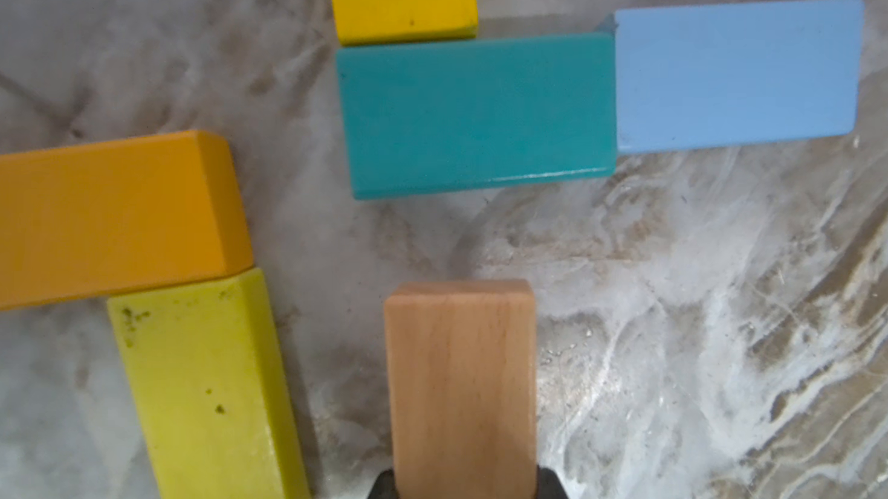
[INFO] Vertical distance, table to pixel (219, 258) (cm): 1.5
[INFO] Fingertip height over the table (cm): 2.1
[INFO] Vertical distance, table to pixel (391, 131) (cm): 1.5
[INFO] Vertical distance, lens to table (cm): 10.6
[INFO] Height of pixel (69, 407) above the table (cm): 0.0
